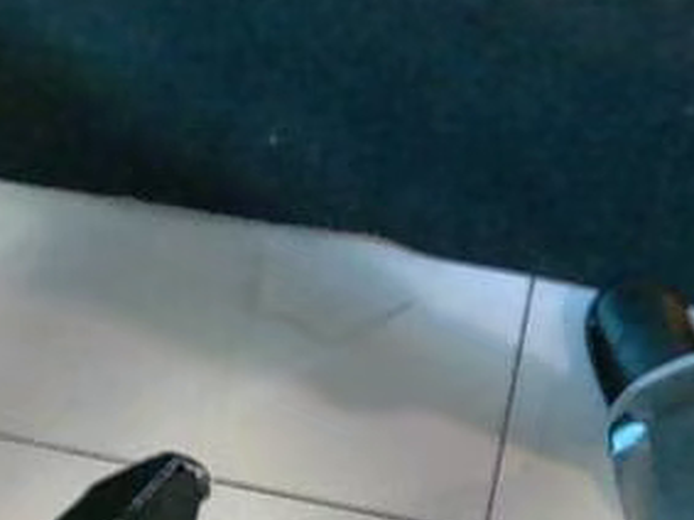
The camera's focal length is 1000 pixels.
Prompt: What's the distance to the surface at <332, 337> from the camera position?
[A] 29 inches
[B] 19 inches
[C] 67 inches
[D] 44 inches
Response: [A]

Prompt: Depth of the surface at <133, 430> from the viewer?
[A] 31 inches
[B] 102 inches
[C] 56 inches
[D] 17 inches
Response: [A]

Prompt: is the surface at <6, 268> more distant from the lens than the surface at <560, 239>
[A] Yes
[B] No
Response: [A]

